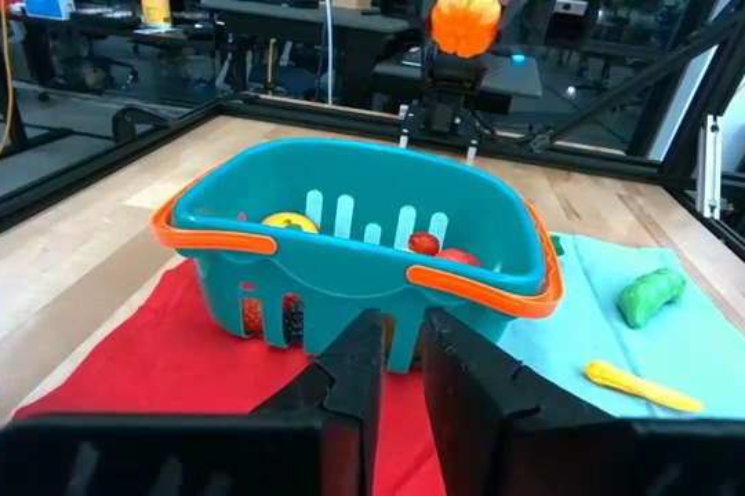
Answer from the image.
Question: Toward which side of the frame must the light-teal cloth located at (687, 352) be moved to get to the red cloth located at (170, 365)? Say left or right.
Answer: left

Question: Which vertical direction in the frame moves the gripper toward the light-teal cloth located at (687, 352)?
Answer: down

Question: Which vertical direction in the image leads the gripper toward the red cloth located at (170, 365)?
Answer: down

